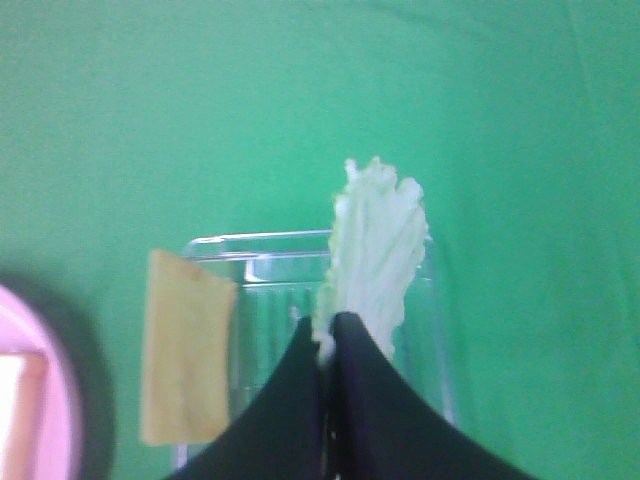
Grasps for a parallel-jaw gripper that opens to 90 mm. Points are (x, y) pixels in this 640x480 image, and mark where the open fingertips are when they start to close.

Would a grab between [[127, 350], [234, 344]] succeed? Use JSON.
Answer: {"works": true}

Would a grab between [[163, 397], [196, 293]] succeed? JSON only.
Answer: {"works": false, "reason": "too_narrow"}

